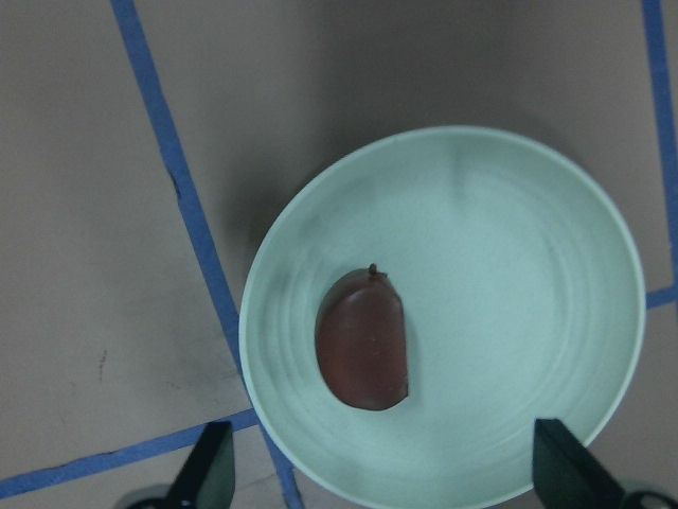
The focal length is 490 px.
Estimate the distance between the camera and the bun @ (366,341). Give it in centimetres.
approx. 21.4 centimeters
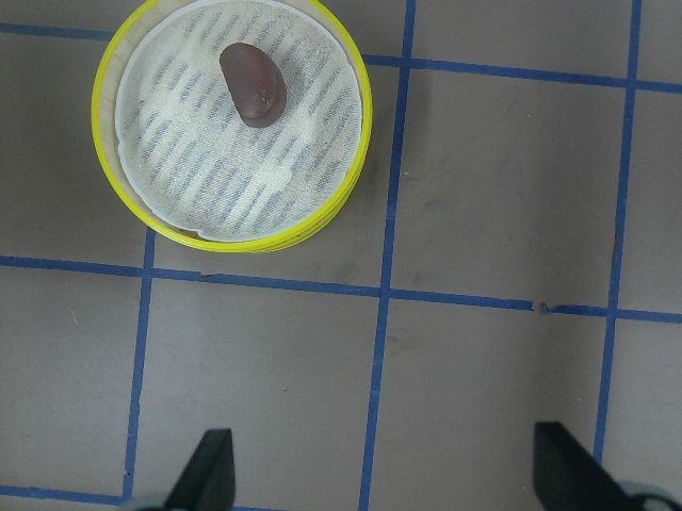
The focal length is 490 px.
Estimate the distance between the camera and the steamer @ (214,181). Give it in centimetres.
approx. 42.0 centimeters
